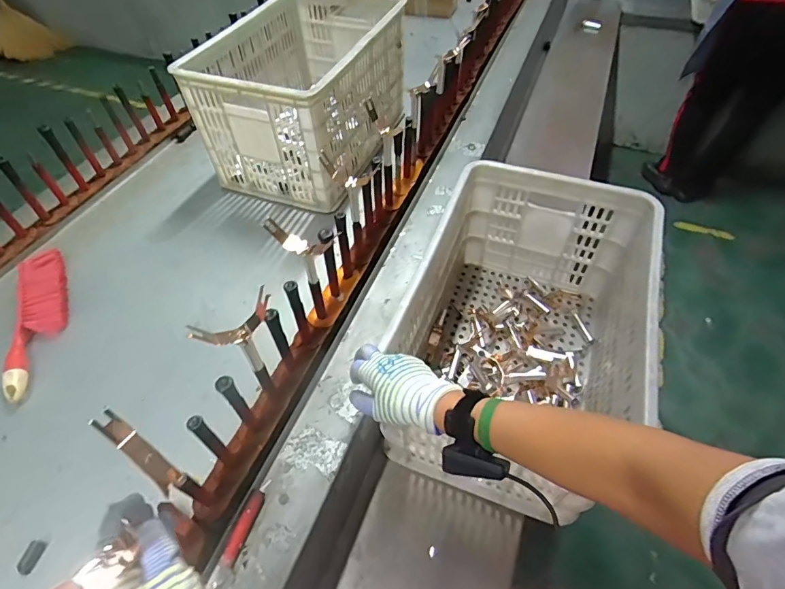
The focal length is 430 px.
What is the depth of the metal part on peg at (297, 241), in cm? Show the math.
Edges: (262, 226), (333, 242)
Real size across the view ~ 10.0 cm
Apparent size = sqrt((333 - 262)**2 + (242 - 226)**2) = 73 px
Depth = focal length * real size / apparent size = 430 * 10.0 / 73 = 58.9 cm
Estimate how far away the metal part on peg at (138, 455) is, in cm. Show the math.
Edges: (104, 412), (180, 483)
Real size across the view ~ 10.1 cm
Apparent size = sqrt((180 - 104)**2 + (483 - 412)**2) = 104 px
Depth = focal length * real size / apparent size = 430 * 10.1 / 104 = 41.8 cm
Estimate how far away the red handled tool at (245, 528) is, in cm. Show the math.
Edges: (261, 489), (224, 566)
Real size across the view ~ 10.8 cm
Apparent size = sqrt((261 - 224)**2 + (566 - 489)**2) = 85 px
Depth = focal length * real size / apparent size = 430 * 10.8 / 85 = 54.6 cm
